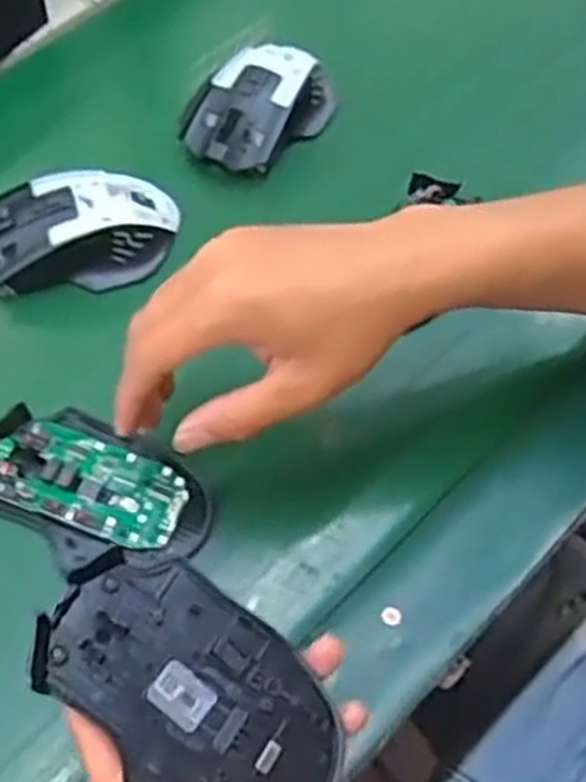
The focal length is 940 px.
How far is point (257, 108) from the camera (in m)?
0.557
